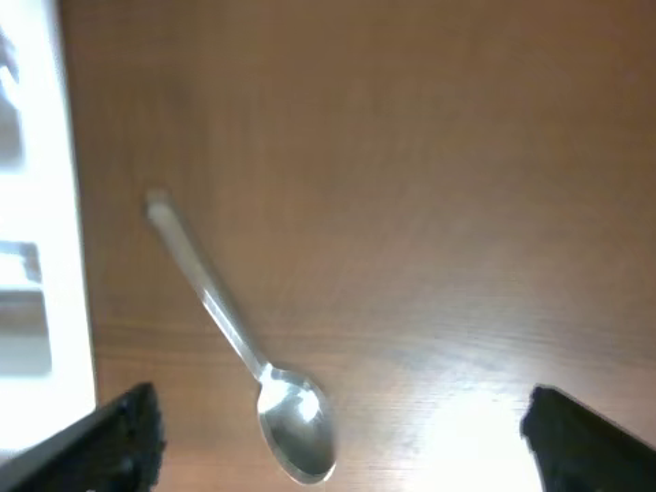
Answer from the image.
If sunlight bounced off a mirror at the metal handle at <163, 216> and landed on the spoon at <294, 410>, which way in the frame would the reflected light travel, right or left?
right
Because of the metal handle at <163, 216>, which side of the frame is the safe lane, left or right?
right
